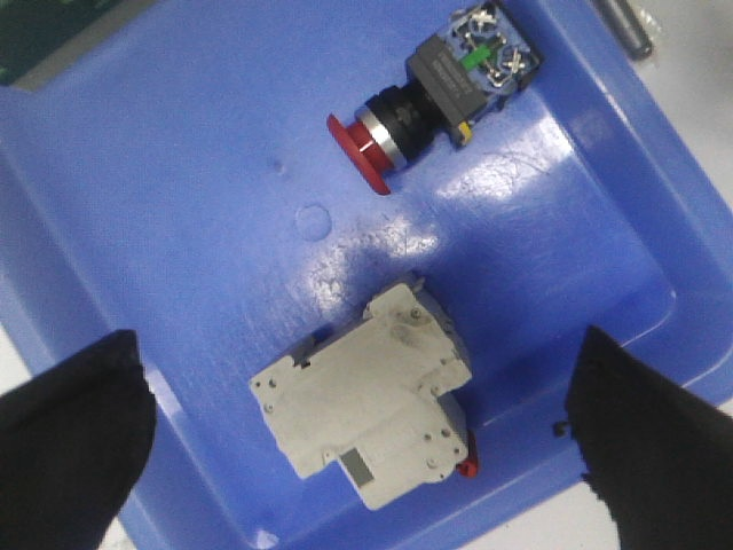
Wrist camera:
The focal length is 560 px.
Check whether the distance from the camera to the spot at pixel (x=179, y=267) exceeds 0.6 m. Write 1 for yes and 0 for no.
0

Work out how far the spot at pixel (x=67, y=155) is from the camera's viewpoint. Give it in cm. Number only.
26.3

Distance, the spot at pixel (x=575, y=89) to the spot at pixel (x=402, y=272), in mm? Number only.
96

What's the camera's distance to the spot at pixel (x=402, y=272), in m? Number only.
0.237

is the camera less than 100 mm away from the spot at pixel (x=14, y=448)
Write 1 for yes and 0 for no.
1

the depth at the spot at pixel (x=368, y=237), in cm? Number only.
23.9

